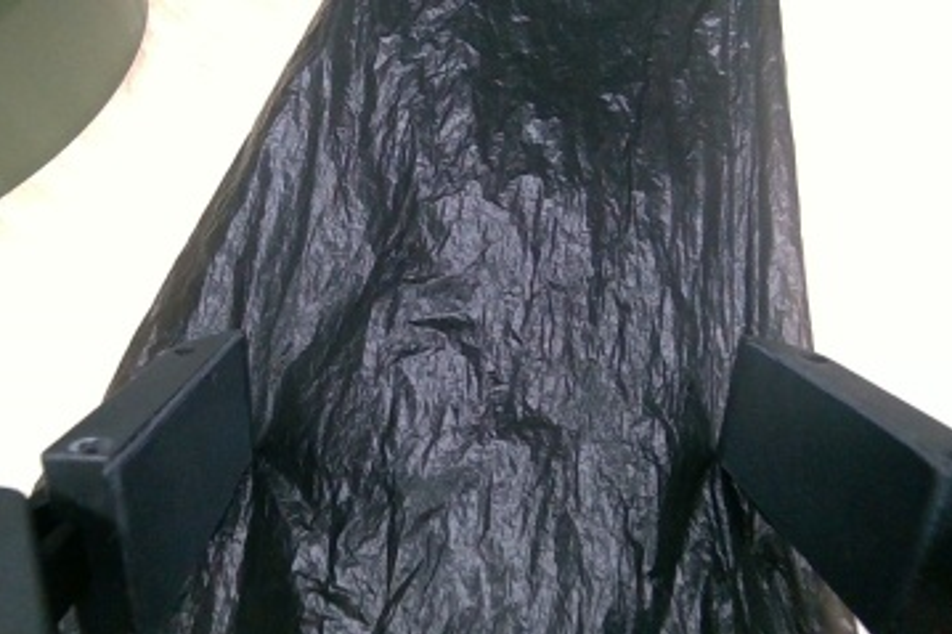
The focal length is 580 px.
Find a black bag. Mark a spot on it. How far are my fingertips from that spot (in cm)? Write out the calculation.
Where the fingertips would meet: pixel (474, 352), depth ≈ 11.2 cm
Black bag: pixel (491, 330), depth ≈ 9.8 cm
Forward = object depth - fingertip depth = 9.8 - 11.2 = -1.4 cm
Right of the fingertips ≈ 0.2 cm
Down from the fingertips ≈ -0.4 cm
Total distance = √(forward² + right² + down²) = √((-1.4)² + 0.2² + (-0.4)²) = 1.5 cm
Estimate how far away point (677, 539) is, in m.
0.082
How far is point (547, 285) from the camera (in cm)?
10.2
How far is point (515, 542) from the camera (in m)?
0.082
